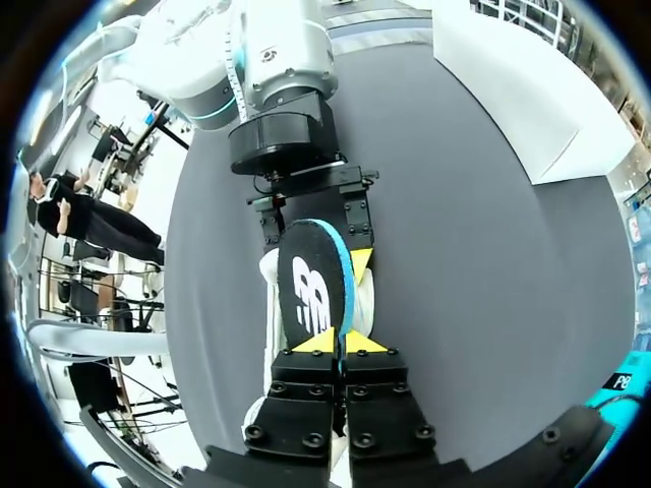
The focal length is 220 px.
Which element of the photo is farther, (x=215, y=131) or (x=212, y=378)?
(x=215, y=131)

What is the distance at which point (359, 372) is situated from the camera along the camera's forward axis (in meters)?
0.076

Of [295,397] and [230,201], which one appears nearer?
[295,397]

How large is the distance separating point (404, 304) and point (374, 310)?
33 millimetres

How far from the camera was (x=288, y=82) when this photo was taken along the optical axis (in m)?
0.141

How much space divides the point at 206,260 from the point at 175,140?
5.016 feet

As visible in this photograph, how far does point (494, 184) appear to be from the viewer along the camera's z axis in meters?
0.218

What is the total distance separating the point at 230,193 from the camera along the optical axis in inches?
12.82

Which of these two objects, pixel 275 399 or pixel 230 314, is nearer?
pixel 275 399

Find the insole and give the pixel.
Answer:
[310, 296]

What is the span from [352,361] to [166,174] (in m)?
2.976

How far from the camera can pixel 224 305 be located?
27.6cm

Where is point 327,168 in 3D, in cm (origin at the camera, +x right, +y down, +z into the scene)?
(-1.2, -7.0, 17.3)

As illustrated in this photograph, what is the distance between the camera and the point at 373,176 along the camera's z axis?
6.97 inches

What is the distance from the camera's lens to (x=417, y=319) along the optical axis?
0.211m

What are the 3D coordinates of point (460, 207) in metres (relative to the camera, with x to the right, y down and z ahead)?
(0.143, -0.051, 0.225)

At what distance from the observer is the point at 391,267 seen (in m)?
0.231

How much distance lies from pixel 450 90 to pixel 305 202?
332 mm
